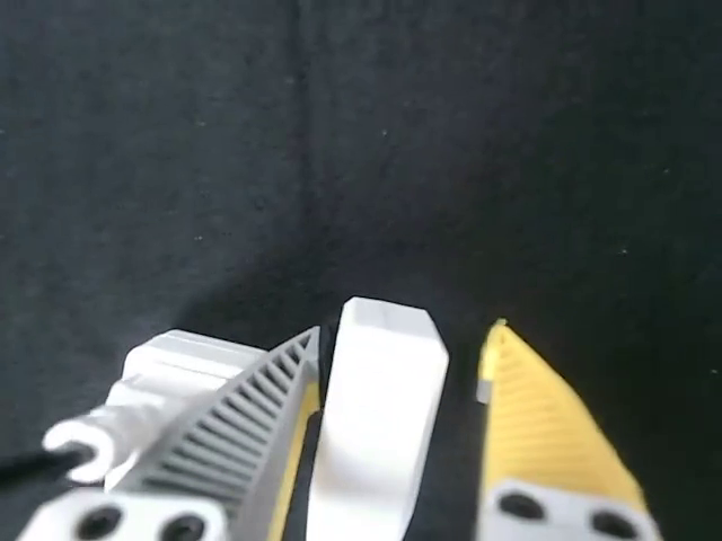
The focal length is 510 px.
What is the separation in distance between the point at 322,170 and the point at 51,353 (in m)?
0.081

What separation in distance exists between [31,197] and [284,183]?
2.34 inches

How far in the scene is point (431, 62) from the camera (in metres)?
0.109

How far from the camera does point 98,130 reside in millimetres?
115

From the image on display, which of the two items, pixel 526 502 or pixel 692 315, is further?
pixel 692 315

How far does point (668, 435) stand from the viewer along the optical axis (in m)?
0.123

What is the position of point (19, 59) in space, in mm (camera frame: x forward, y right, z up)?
(113, -73, 45)

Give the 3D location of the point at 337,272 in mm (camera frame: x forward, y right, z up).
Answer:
(120, -3, -2)

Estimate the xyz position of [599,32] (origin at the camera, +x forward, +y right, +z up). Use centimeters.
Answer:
(10.5, 5.1, 4.7)

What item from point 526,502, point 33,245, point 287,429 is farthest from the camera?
point 33,245

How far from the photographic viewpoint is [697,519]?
0.128 meters

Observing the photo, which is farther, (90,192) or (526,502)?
(90,192)

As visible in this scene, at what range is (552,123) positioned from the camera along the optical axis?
0.360 ft

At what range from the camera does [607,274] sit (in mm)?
116

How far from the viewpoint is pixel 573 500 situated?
2.93 inches

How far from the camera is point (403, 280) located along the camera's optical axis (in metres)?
0.119

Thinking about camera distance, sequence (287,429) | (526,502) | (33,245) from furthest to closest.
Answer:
(33,245), (287,429), (526,502)

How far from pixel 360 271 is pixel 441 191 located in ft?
0.085

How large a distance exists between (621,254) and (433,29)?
0.064 metres

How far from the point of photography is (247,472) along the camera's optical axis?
85mm

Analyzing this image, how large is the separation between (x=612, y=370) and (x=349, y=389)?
0.064m

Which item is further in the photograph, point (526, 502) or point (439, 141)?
point (439, 141)
